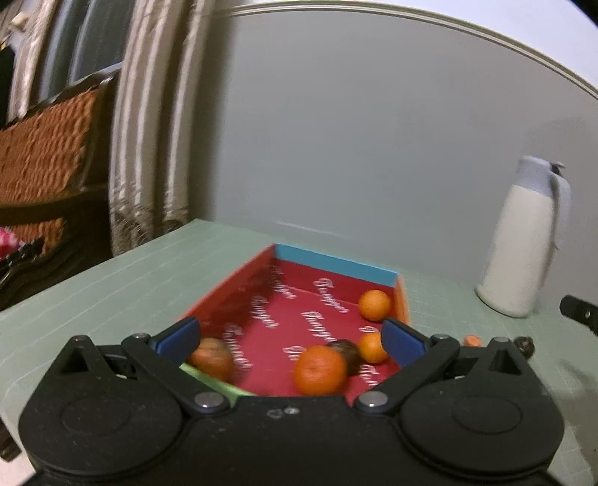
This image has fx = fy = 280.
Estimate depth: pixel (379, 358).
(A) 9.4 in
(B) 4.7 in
(A) 9.4 in
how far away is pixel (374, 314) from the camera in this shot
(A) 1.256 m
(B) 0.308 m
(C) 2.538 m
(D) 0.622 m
(B) 0.308 m
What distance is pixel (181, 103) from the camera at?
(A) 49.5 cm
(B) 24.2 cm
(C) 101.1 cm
(A) 49.5 cm
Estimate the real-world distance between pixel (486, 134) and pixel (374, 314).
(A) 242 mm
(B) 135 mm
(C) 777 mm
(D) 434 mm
(D) 434 mm
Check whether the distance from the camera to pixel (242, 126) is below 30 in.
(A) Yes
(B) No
(A) Yes
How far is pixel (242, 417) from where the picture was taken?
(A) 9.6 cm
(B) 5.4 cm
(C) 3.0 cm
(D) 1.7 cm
(B) 5.4 cm
